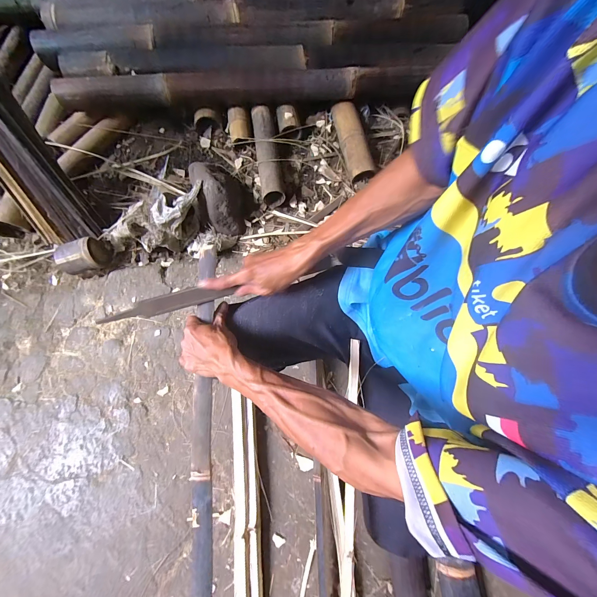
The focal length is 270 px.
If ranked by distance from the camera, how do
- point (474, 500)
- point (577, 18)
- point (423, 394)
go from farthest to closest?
1. point (423, 394)
2. point (474, 500)
3. point (577, 18)

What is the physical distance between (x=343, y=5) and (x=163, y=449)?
49.91 inches

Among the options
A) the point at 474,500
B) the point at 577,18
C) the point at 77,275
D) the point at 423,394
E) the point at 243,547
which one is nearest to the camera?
the point at 577,18

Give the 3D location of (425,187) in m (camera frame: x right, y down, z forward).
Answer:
(0.142, -0.124, 0.301)

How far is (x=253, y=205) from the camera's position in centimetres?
76.6

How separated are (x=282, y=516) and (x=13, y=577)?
0.560 meters

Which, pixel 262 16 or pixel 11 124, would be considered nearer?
pixel 11 124

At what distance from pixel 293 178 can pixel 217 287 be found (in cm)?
52.4

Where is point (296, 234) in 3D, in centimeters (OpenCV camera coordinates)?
(-0.7, -17.9, 75.6)

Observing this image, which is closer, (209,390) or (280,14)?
(209,390)

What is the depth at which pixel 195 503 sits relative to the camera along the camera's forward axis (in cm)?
37.1

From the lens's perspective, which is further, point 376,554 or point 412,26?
point 412,26

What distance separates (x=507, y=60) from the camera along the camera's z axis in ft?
0.567

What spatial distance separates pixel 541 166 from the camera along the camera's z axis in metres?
0.156

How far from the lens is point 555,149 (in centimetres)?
15.0

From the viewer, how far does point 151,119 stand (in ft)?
2.546

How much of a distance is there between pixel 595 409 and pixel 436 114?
25.0 cm

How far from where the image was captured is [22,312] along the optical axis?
0.708m

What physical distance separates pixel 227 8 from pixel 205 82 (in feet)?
0.801

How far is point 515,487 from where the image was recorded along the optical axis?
0.517 feet

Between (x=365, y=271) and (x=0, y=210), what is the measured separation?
942 millimetres

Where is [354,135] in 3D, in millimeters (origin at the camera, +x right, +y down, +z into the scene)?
(161, -467, 771)

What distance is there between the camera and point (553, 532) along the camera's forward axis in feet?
0.462
